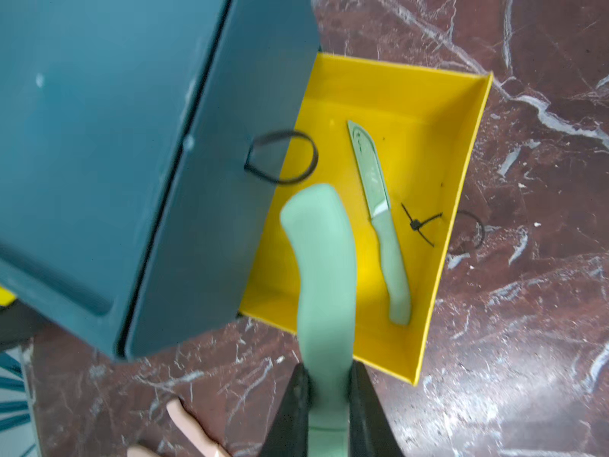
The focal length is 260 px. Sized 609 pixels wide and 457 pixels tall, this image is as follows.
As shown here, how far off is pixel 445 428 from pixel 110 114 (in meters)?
0.355

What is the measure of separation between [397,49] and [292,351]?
37.1 centimetres

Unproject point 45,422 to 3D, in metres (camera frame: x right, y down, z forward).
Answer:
(-0.395, 0.279, 0.434)

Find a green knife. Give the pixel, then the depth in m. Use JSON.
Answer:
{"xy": [326, 277], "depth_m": 0.074}

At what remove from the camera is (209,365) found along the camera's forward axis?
0.349 m

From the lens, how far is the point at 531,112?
0.250 m

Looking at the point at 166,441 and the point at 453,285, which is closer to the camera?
the point at 453,285

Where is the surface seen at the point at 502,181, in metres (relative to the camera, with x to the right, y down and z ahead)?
(0.212, -0.047, 0.253)

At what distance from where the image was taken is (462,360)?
250mm

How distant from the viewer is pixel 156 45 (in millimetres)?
117

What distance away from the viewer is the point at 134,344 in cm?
10.5

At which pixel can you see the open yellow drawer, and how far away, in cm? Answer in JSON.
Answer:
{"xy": [457, 189], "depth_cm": 14.6}

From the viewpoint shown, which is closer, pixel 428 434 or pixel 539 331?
pixel 539 331

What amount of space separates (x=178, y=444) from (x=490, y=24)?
0.617 m

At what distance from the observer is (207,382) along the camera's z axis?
347 mm

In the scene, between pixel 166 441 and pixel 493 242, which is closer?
pixel 493 242

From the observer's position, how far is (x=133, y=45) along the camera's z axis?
0.400ft

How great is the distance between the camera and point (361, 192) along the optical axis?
22.3 centimetres

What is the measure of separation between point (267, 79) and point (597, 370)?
0.357 meters
